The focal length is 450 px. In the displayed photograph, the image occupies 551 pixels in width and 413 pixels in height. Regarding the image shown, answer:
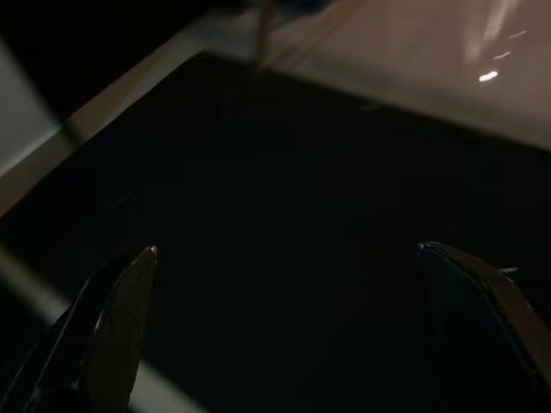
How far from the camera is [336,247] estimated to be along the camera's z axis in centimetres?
94.7

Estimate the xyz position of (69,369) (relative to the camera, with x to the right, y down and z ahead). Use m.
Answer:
(-0.031, 0.025, 0.067)

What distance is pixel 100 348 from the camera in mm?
74

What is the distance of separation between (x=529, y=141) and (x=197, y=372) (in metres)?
0.88

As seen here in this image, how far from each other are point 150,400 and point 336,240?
1.545 feet

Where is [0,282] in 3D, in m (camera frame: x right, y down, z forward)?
(-0.628, 0.174, 1.007)

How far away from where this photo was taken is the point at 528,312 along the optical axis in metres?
0.08

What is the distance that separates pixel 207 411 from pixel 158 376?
0.12 metres

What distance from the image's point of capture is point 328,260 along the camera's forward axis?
0.93 metres

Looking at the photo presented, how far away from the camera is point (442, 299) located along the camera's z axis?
0.10 metres

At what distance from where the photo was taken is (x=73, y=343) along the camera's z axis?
7.3 centimetres

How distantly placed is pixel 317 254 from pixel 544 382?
0.88 m

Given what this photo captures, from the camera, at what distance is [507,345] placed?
0.08 meters

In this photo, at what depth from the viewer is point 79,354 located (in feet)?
0.23

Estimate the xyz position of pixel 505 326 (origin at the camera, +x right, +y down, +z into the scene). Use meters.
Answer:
(0.038, 0.020, 0.076)

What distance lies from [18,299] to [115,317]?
3.460 feet

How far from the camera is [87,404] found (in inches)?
2.66
